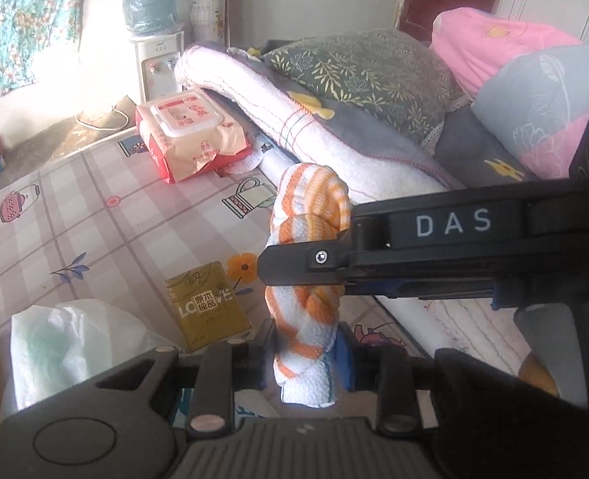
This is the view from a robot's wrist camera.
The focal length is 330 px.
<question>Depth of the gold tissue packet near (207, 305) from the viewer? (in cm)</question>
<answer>25.6</answer>
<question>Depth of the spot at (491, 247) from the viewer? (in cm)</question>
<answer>7.2</answer>
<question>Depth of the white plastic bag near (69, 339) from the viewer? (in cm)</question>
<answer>14.4</answer>
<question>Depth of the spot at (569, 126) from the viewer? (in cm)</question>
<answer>32.1</answer>
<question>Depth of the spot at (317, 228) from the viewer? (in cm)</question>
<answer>13.8</answer>
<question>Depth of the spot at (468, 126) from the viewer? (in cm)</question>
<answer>52.7</answer>
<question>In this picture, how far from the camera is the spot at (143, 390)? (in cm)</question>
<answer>6.8</answer>
